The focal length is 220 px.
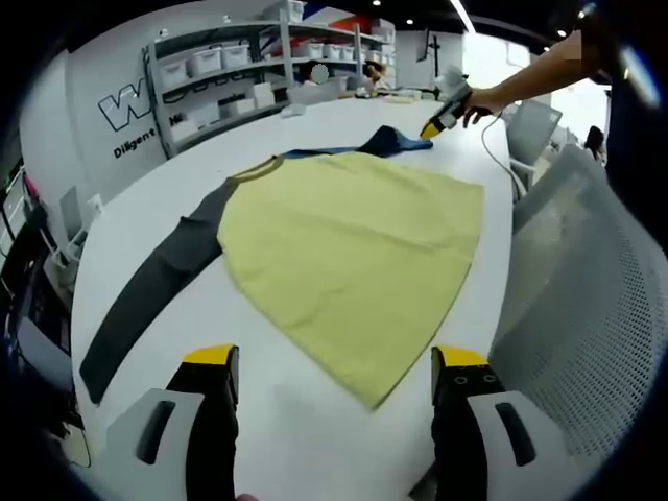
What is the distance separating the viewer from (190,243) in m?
0.265

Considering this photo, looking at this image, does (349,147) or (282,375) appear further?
(349,147)

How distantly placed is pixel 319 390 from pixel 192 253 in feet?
0.772

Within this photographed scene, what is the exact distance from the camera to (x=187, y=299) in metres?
0.203

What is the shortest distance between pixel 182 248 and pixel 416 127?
0.752 meters

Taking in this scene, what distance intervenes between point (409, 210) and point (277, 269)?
185 mm

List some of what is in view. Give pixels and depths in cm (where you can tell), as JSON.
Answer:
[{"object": "mesh chair", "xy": [590, 303]}, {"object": "white table", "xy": [313, 438], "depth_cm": 11.1}]

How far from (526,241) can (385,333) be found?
24.9 cm

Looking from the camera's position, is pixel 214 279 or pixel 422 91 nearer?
pixel 214 279

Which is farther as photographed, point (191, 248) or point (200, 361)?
point (191, 248)

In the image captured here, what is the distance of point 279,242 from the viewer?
0.827ft

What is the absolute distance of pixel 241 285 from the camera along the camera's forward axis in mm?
214

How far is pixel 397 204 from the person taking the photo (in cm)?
29.6

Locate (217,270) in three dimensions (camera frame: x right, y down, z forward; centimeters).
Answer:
(-14.1, 2.5, 23.1)

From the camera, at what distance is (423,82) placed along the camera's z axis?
3530 mm

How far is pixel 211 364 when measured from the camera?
0.082 m

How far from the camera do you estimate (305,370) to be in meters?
0.152

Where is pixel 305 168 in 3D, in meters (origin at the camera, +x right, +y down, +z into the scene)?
(-0.063, -0.154, 0.399)
